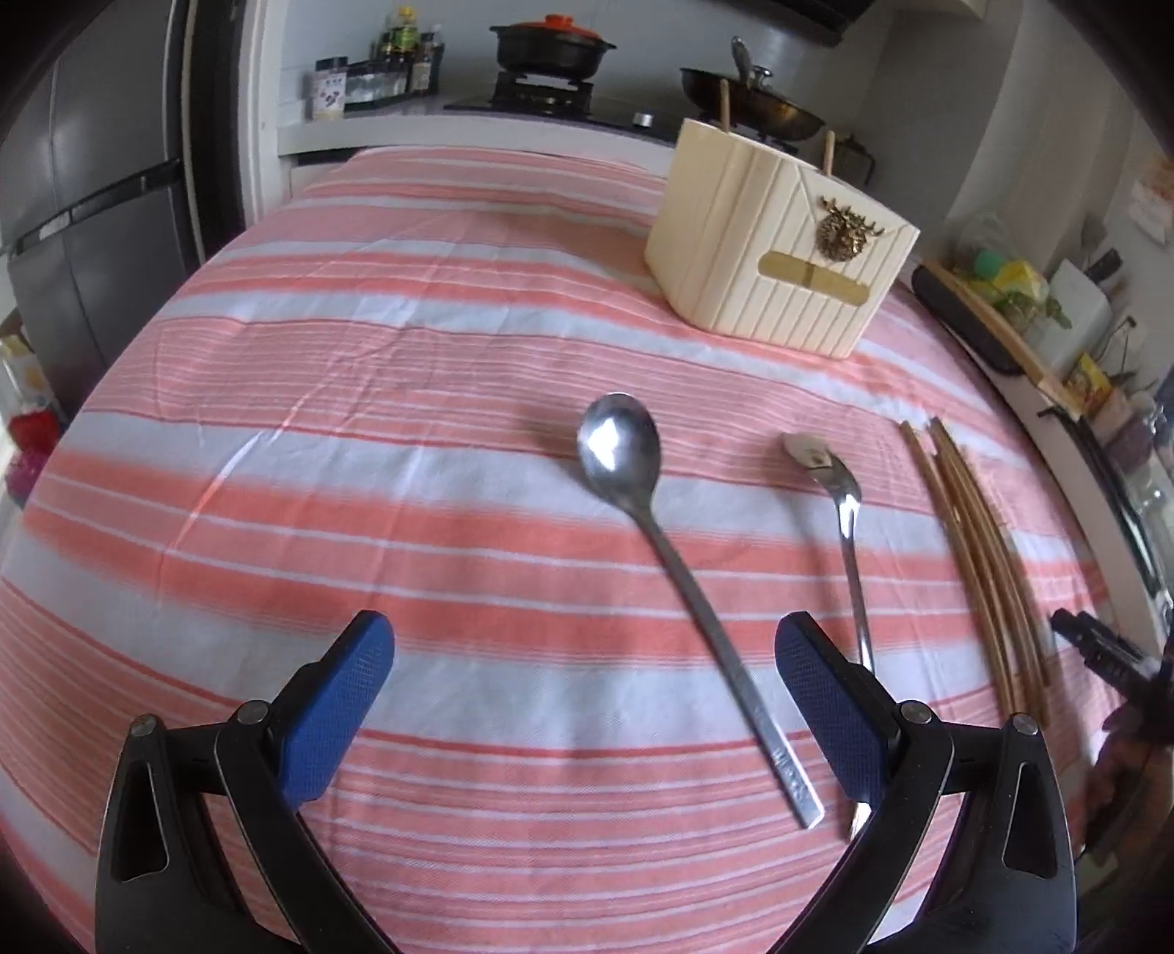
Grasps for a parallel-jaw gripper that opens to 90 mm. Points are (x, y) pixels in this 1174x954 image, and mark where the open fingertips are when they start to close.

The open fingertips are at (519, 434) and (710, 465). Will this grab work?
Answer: Yes

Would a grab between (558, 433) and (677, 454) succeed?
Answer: Yes

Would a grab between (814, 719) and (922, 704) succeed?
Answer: No

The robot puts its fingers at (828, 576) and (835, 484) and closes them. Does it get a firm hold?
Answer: No

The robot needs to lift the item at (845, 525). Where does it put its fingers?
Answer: [[780, 507], [880, 525]]

